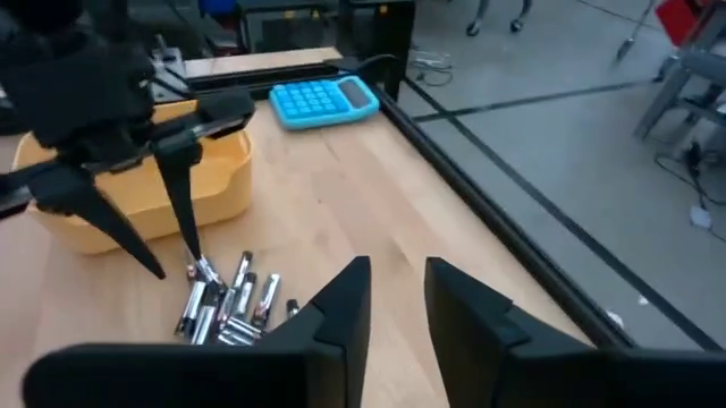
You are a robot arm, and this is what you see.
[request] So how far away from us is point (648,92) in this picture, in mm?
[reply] 2764mm
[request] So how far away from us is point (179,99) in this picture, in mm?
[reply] 550mm
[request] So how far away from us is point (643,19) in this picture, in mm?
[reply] 3444mm
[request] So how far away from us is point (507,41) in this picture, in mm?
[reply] 3379mm
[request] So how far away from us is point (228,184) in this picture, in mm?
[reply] 362mm
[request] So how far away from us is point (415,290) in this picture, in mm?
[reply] 357mm
